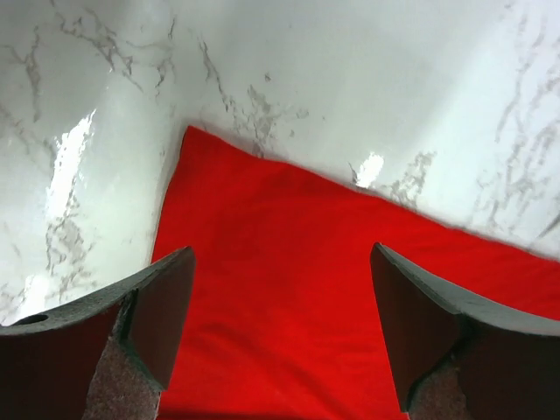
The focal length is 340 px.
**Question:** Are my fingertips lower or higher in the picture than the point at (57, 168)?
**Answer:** lower

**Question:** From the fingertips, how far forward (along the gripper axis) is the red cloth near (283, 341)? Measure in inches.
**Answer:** 0.3 inches

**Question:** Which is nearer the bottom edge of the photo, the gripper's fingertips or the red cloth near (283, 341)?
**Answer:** the red cloth near (283, 341)

